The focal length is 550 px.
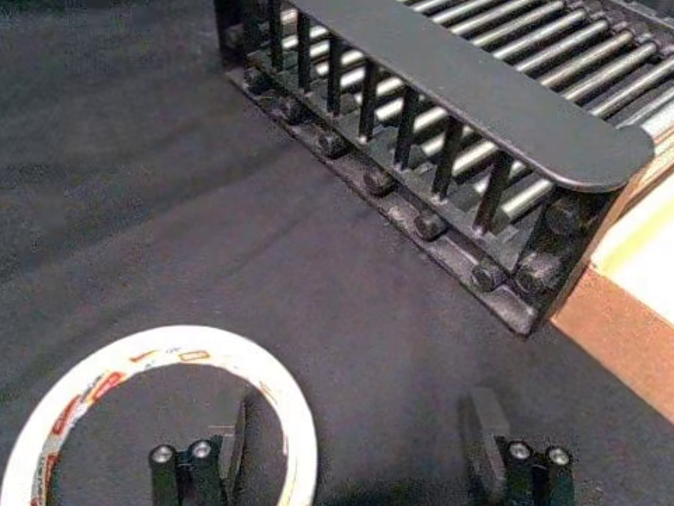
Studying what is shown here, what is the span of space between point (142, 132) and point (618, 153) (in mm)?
220

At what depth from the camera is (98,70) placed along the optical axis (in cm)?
31.0

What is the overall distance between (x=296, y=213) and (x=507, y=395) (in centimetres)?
11.4

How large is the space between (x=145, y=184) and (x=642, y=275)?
21.8cm

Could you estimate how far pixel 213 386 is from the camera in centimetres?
19.0

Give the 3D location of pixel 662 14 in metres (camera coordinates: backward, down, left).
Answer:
(-0.325, -0.143, -0.195)

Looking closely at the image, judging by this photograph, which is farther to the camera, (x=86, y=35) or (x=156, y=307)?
(x=86, y=35)

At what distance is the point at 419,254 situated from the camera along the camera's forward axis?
23.0 centimetres

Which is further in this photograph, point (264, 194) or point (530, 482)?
point (264, 194)

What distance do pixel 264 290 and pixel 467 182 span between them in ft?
0.344

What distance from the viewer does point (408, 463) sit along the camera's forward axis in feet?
0.580

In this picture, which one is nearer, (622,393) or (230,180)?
(622,393)

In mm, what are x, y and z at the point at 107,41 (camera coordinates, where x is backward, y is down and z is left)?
(-330, -129, 140)

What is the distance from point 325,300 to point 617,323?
10.4 cm

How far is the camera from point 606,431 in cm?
18.4

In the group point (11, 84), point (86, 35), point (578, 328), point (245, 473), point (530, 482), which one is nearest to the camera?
point (530, 482)

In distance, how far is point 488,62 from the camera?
6.61 inches

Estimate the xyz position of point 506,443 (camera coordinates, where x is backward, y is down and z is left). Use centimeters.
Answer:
(-16.2, 5.6, -4.9)

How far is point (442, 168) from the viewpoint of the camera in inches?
8.13

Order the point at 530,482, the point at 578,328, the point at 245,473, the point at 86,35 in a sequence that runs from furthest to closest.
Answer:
the point at 86,35, the point at 578,328, the point at 245,473, the point at 530,482

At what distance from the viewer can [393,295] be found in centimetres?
21.6

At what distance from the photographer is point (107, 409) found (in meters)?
0.183

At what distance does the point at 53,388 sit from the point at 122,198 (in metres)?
0.098
